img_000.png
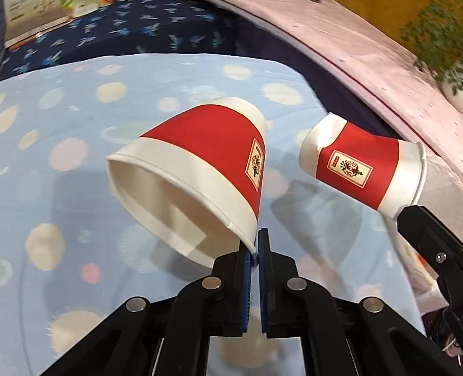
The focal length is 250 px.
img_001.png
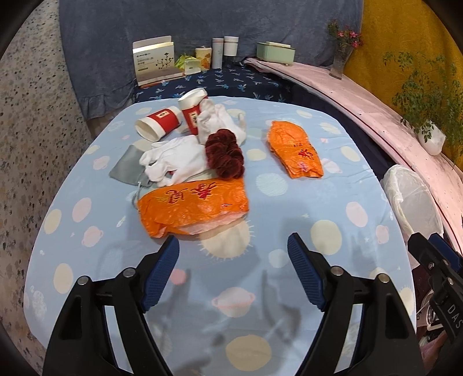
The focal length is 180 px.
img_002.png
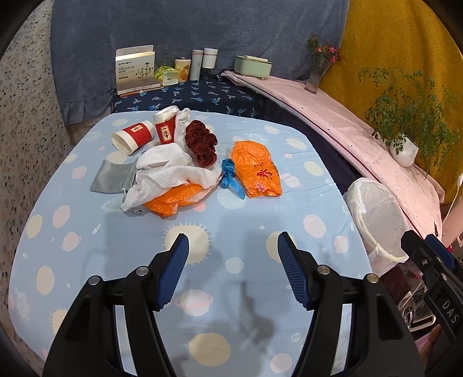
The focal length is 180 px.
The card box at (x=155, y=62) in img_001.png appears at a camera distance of 65 cm.
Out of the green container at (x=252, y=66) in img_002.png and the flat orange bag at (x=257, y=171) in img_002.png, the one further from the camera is the green container.
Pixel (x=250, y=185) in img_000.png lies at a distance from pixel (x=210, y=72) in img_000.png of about 30 cm.
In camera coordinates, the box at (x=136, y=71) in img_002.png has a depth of 65 cm.
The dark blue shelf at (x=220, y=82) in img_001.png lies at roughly 65 cm from the camera.
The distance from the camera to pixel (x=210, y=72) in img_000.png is 35 cm.
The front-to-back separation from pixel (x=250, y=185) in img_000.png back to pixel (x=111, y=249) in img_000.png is 8 cm.
